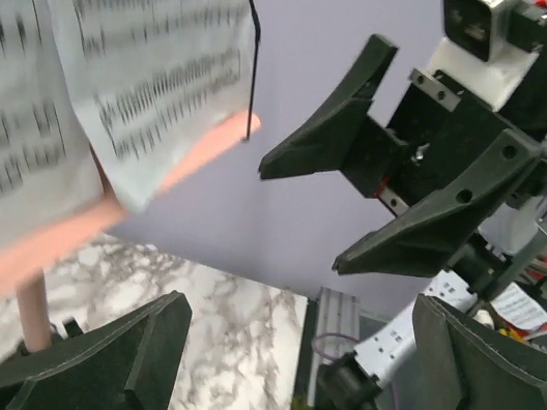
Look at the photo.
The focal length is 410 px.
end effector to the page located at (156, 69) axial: 18.3 centimeters
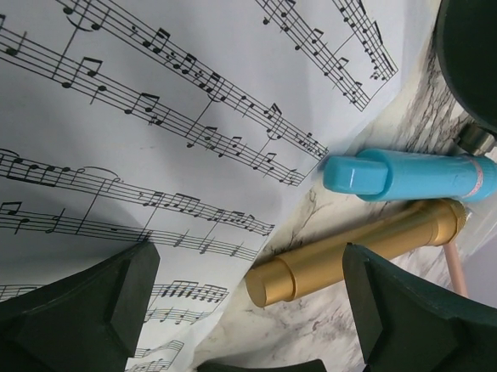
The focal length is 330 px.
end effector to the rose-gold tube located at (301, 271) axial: 2.7 centimeters
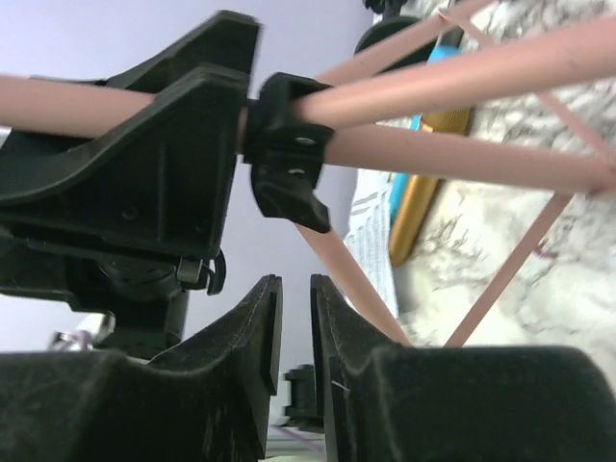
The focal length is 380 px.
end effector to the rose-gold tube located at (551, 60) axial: 0.6 centimeters
